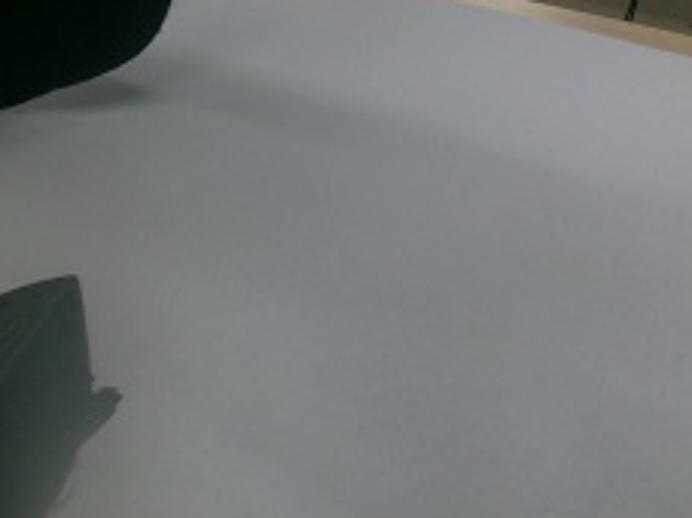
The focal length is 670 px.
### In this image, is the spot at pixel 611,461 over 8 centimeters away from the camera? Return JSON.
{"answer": true}

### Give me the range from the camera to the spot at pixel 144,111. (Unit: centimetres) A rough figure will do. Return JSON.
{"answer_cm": 32}

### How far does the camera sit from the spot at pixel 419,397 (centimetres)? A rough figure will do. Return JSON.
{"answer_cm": 18}

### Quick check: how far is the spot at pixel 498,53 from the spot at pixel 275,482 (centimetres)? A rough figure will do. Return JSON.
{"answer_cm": 31}

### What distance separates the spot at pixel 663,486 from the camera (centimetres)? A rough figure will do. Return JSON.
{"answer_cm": 16}

